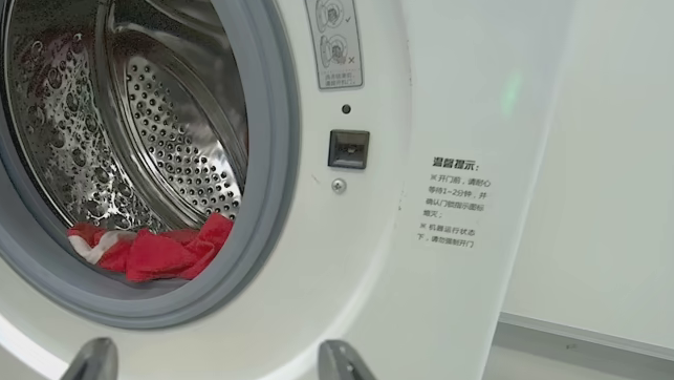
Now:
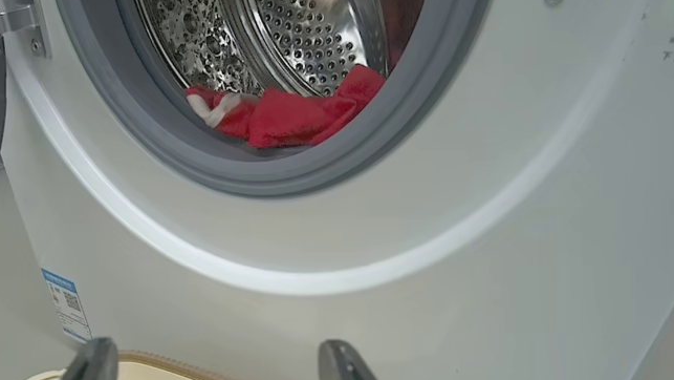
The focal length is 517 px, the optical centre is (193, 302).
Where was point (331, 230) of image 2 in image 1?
[200, 358]
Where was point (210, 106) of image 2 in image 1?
[90, 245]
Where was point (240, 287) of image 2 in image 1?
out of view
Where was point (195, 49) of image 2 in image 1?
[84, 180]
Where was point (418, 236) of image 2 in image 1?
[270, 364]
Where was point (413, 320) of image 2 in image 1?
out of view
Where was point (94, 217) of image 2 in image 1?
out of view
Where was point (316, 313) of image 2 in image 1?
out of view
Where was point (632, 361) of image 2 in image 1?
out of view
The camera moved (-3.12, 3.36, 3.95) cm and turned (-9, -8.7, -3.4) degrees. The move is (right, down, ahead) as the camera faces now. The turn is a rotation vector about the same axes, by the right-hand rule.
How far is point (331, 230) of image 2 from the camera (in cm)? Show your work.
Same point in image 1: (200, 358)
Lens distortion: small
Without the rotation = (200, 358) rotated by (9, 8.7, 3.4) degrees = (278, 279)
Parallax in x = 278 - 331 = -53 px
Pixels from centre = 278 - 193 = 85 px
Depth = (focal length × move right - pixels from centre × move ahead) / parallax = (517 × (-3.12) - 85 × 3.95) / (-53) = (-1613.04 - 335.75) / (-53) = -1948.79 / (-53) = 36.8 cm
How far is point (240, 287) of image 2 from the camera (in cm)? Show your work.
Same point in image 1: out of view, so can't triangulate
Depth by eye ≈ 42.9 cm
